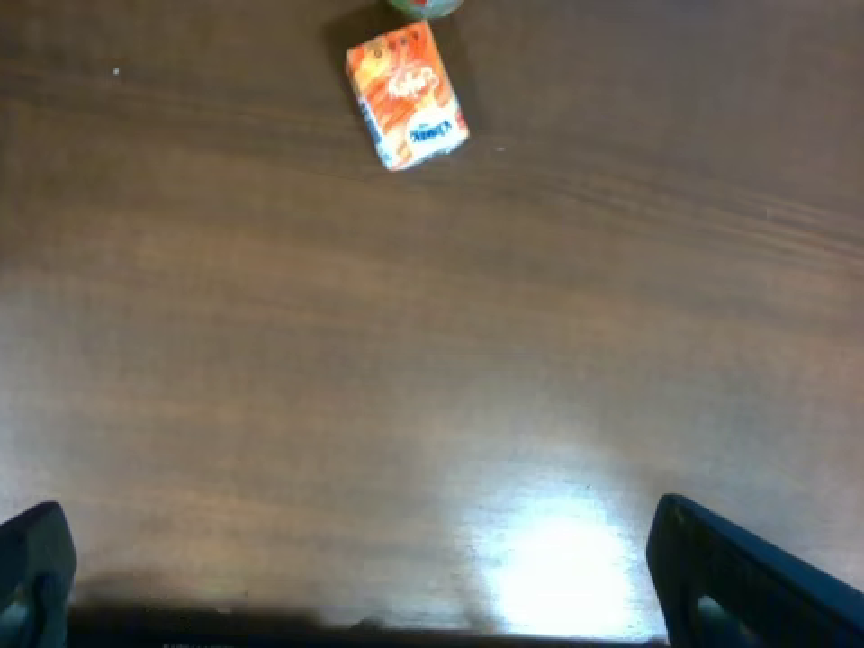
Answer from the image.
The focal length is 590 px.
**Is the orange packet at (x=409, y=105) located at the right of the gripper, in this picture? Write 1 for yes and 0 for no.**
1

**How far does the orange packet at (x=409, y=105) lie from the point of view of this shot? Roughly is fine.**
approx. 352 mm

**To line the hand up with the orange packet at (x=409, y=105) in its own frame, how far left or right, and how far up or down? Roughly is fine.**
right by 27 mm; up by 36 mm

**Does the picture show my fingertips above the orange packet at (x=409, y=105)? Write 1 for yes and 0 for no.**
0

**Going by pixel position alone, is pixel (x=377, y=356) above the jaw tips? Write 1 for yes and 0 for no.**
1

